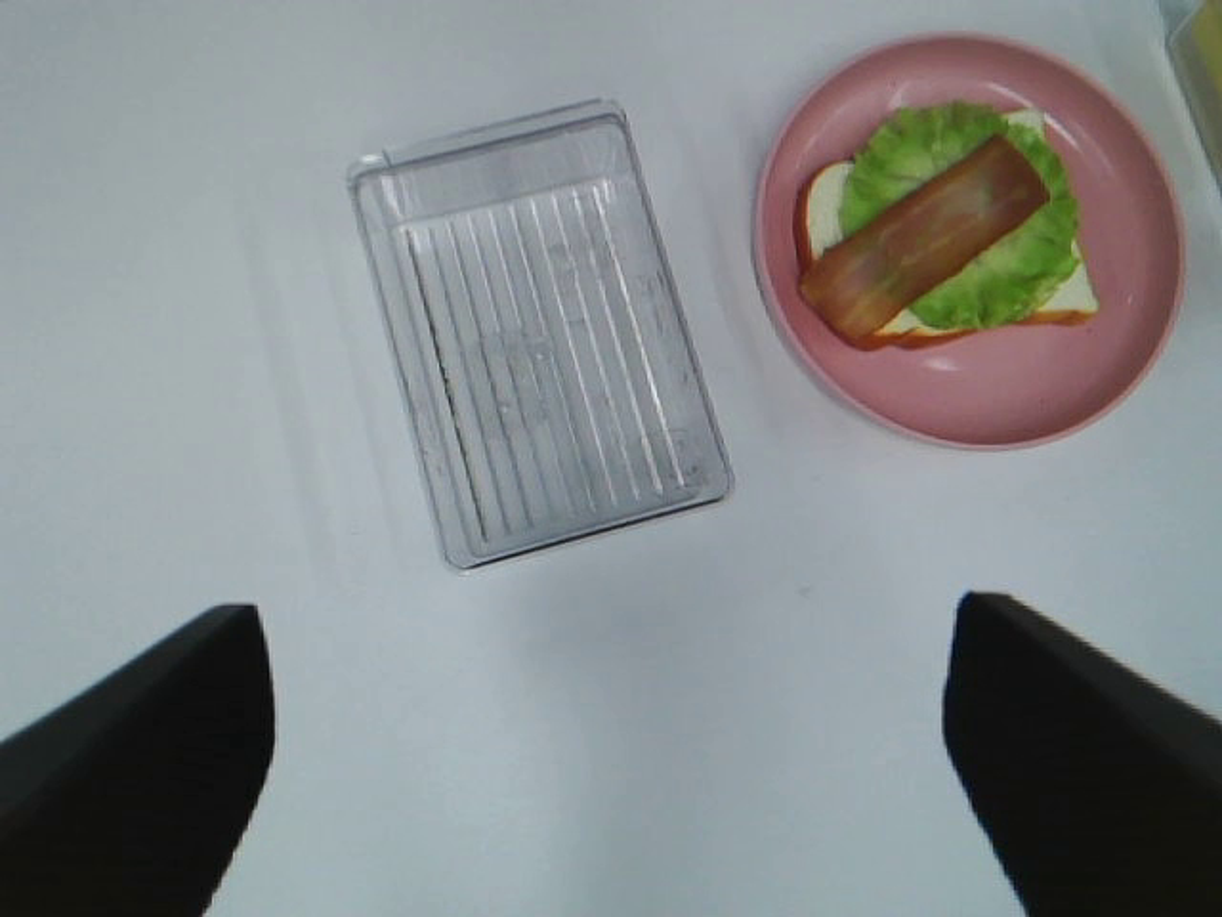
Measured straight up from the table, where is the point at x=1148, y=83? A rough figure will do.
0 cm
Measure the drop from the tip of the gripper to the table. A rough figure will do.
33 cm
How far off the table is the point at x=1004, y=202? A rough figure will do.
3 cm
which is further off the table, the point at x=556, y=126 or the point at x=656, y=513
the point at x=556, y=126
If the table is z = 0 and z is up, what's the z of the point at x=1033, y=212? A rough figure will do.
3 cm
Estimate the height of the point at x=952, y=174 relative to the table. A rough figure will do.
3 cm
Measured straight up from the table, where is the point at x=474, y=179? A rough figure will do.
2 cm
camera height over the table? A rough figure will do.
46 cm
